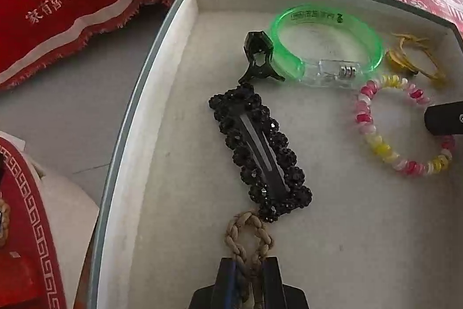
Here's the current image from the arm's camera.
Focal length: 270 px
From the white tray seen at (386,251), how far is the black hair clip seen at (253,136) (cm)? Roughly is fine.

9 cm.

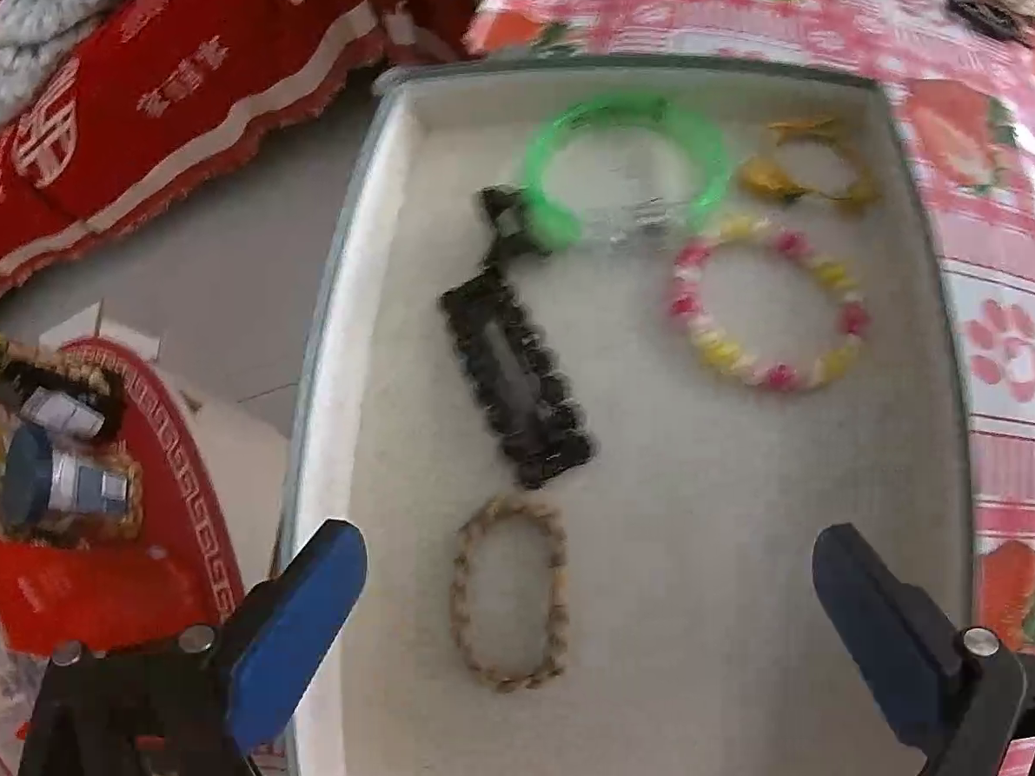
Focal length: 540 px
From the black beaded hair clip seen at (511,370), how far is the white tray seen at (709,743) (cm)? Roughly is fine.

14 cm.

